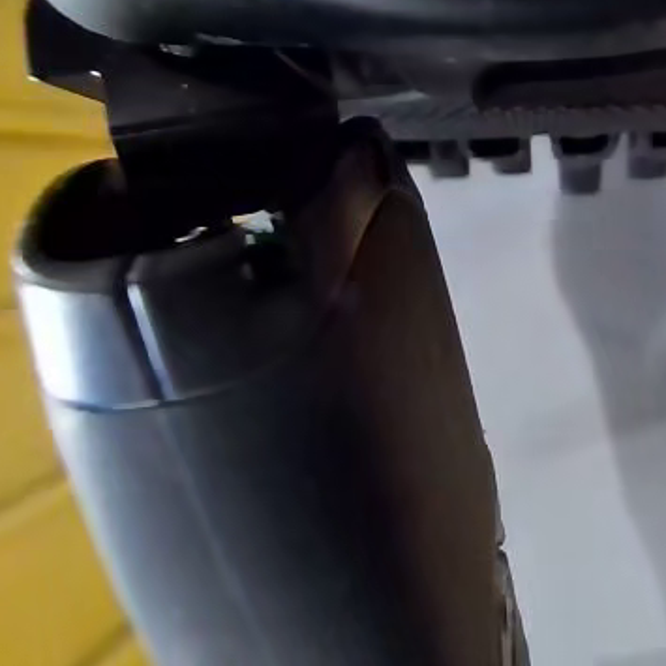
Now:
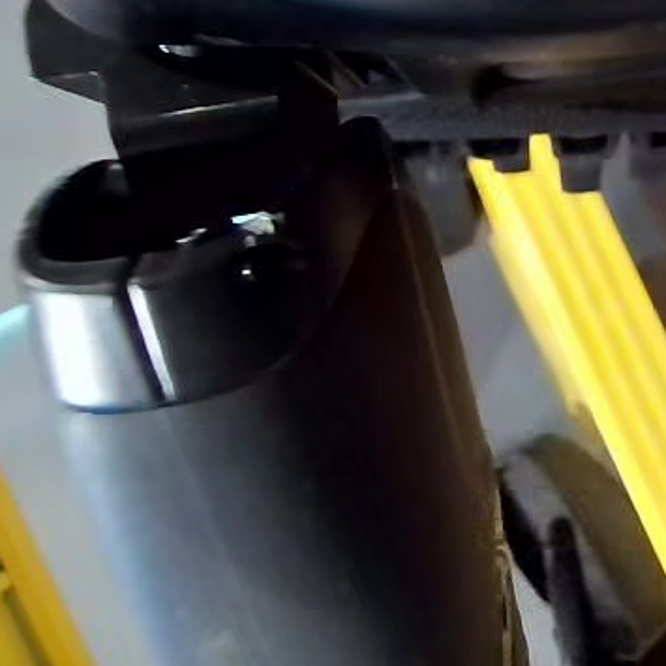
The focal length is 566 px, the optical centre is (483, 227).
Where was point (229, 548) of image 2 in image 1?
moved
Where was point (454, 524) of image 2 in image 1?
on the gripper
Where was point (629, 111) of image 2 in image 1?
on the gripper
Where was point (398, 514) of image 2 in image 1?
on the gripper
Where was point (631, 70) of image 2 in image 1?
on the gripper
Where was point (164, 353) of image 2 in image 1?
moved
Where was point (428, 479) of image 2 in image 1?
on the gripper
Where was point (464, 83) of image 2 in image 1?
on the gripper
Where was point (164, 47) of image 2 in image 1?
on the gripper
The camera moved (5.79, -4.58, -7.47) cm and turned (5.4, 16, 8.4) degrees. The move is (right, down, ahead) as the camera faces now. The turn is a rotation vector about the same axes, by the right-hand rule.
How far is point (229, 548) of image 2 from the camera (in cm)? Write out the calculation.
Match in image 1: it moved, so can't triangulate
Depth by eye ≈ 5.8 cm
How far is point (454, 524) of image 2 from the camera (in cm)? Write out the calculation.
Match in image 1: it moves with the camera, so can't triangulate
Depth by eye ≈ 7.3 cm
